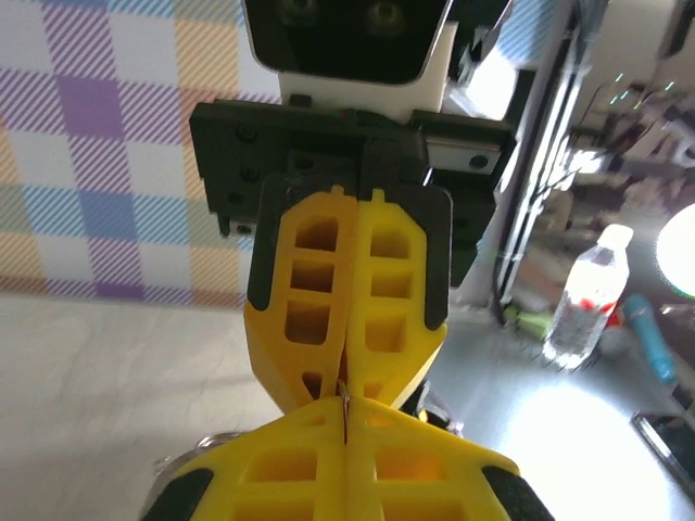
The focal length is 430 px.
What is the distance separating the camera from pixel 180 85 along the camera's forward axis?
62.7 cm

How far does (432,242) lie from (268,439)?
0.065m

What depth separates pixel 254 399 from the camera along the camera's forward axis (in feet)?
1.825

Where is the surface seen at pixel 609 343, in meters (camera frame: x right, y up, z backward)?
(0.439, -0.134, -0.692)

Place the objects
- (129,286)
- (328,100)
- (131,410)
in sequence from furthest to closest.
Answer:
(129,286) > (131,410) > (328,100)

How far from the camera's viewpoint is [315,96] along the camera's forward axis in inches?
5.51

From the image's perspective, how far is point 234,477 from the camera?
0.203ft

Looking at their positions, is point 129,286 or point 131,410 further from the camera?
point 129,286

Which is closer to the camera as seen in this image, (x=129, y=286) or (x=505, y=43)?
(x=505, y=43)

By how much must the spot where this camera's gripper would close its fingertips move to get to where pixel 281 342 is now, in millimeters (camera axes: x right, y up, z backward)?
(-15, 16, -8)

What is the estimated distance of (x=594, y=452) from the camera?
0.538m

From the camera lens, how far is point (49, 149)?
26.19 inches

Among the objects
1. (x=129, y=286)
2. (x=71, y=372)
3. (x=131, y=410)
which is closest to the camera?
(x=131, y=410)

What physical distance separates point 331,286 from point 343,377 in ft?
0.076

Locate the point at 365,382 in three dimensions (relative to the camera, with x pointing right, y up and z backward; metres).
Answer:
(0.006, -0.028, -0.099)

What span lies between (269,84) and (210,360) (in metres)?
0.415

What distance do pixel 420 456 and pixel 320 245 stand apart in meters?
0.062

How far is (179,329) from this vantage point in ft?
2.177

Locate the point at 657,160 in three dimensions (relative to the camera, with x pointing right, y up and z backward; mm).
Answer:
(498, 160, -664)

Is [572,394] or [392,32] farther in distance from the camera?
[572,394]

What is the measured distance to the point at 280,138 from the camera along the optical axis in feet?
0.410

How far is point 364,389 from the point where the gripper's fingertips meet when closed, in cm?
1.0

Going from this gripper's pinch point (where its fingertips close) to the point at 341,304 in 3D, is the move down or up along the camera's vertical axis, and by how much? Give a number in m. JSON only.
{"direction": "up", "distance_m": 0.025}

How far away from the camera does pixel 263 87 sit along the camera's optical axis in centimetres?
63.2

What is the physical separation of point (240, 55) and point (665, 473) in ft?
2.571

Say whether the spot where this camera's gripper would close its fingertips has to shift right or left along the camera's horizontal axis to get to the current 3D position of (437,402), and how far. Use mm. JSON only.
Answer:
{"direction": "right", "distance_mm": 130}

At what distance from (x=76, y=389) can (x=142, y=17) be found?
0.506 meters
